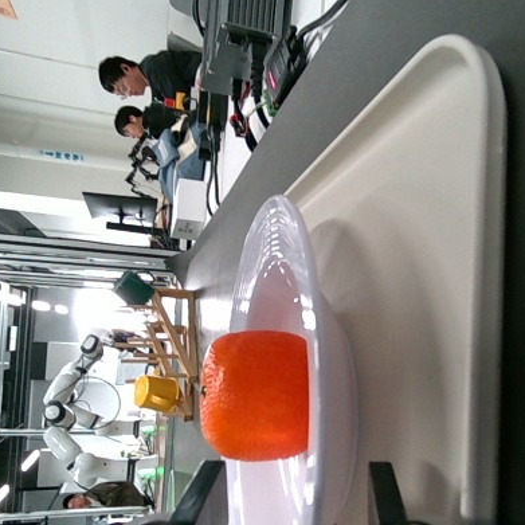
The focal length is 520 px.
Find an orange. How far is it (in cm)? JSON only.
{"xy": [254, 403], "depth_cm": 23.7}
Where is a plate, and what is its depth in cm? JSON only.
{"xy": [286, 501], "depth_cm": 27.8}
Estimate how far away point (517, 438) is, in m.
0.125
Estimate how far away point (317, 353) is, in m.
0.167
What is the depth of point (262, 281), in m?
0.303
